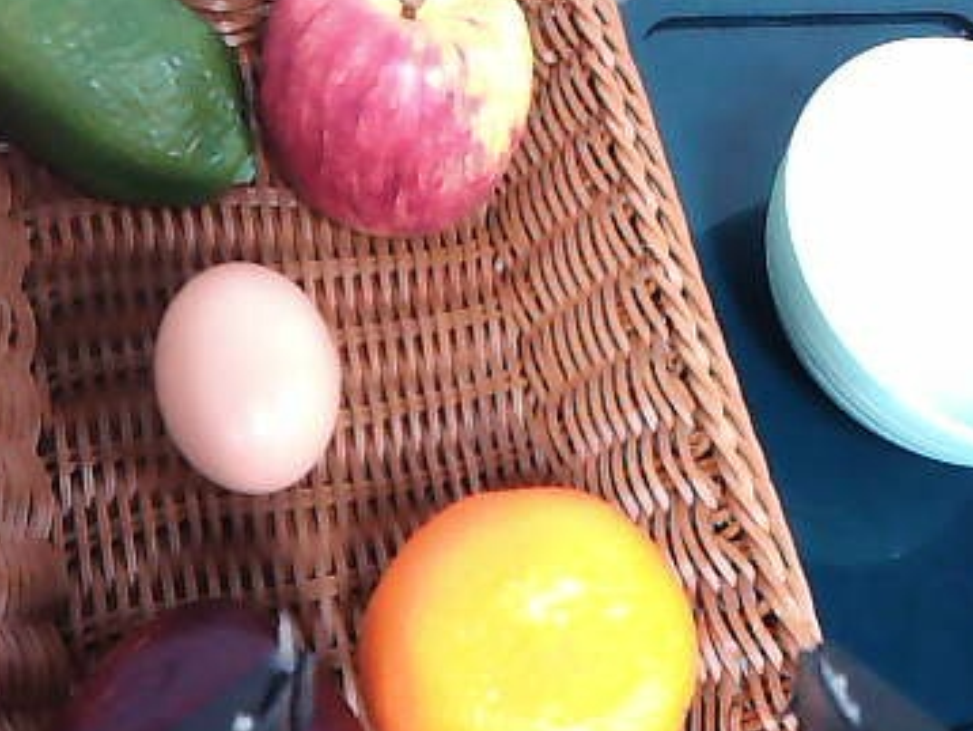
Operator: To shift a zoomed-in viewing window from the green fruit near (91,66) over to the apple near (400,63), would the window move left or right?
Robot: right
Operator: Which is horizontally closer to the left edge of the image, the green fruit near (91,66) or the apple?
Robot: the green fruit
